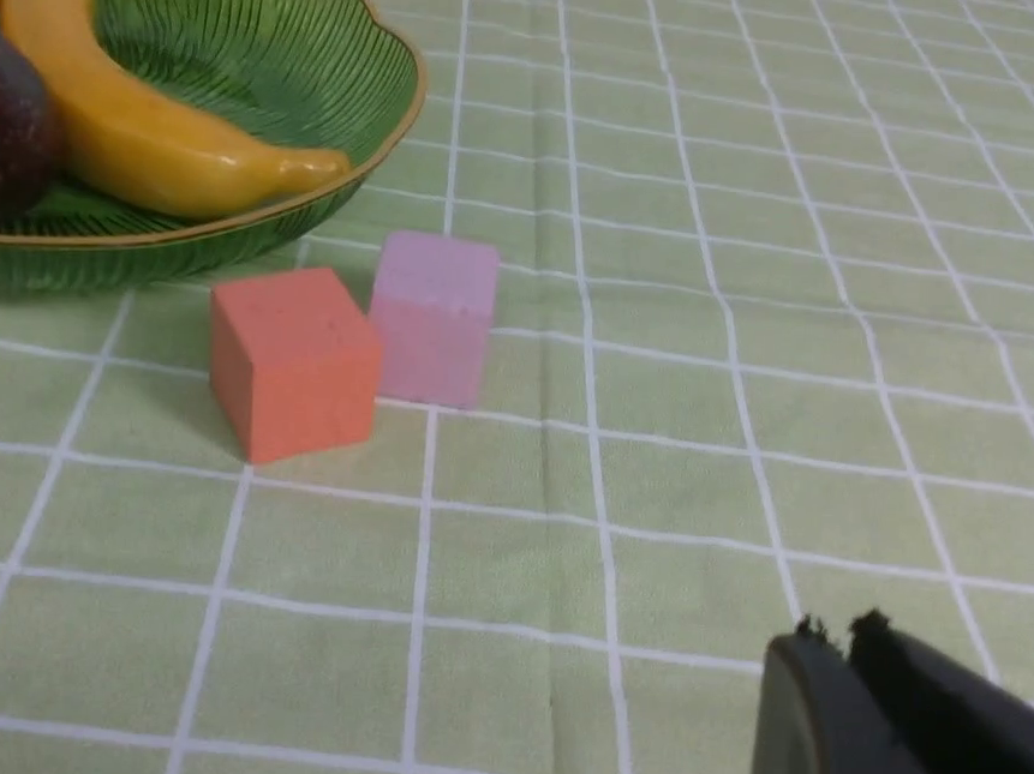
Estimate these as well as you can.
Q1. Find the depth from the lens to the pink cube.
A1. about 308 millimeters

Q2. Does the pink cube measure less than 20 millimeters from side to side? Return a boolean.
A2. false

